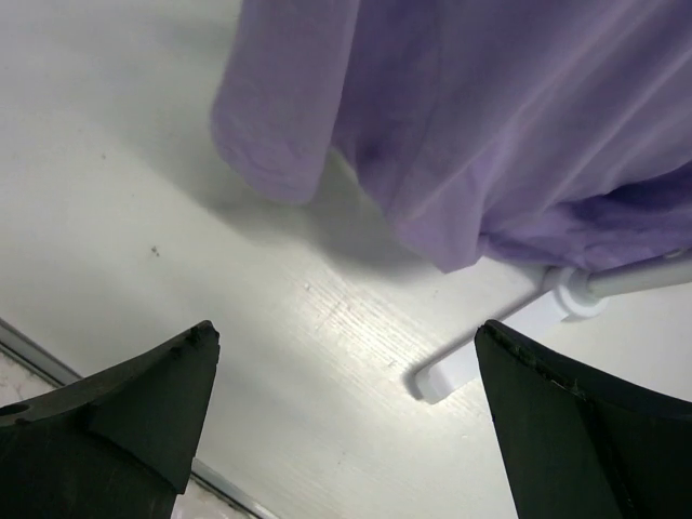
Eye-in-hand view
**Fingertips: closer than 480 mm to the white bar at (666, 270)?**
yes

